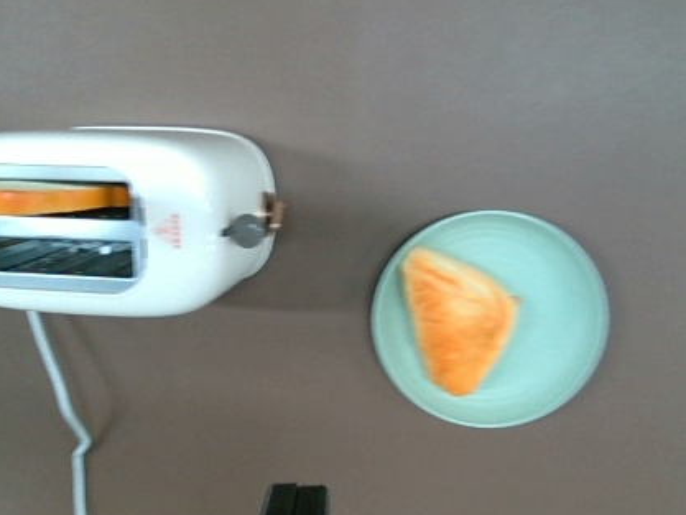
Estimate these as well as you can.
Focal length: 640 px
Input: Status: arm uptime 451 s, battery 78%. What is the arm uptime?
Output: The arm uptime is 451 s.
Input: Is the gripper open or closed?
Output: It looks closed
Input: the depth at pixel (665, 491)?
Output: 58.1 cm
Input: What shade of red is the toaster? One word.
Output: White
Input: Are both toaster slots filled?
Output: No, one slot holds bread and the other is empty.
Input: Tell me the distance between the camera and the toaster button at (247, 231).
Output: 44.6 cm
